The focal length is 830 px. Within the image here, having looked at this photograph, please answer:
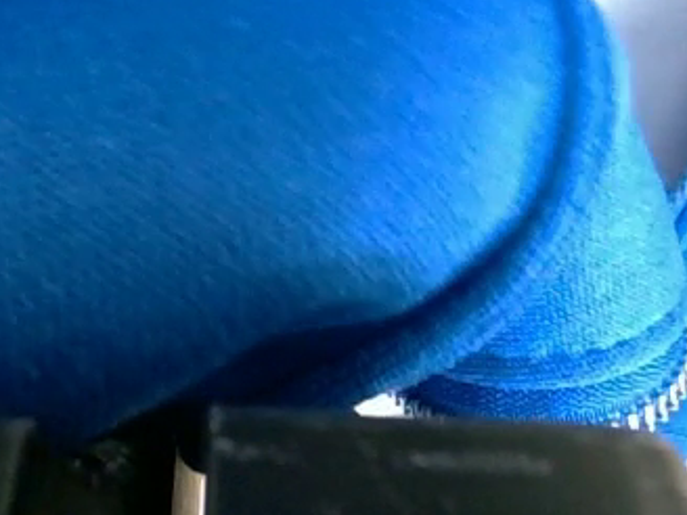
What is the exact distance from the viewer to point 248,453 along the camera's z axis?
0.114ft

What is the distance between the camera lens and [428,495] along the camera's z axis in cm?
3.5

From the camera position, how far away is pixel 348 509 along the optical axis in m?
0.034

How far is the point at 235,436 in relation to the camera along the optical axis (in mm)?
35

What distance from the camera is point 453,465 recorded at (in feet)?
0.116

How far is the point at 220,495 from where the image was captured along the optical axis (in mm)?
34

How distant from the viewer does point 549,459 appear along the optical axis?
0.118 ft

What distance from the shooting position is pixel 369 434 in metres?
0.036
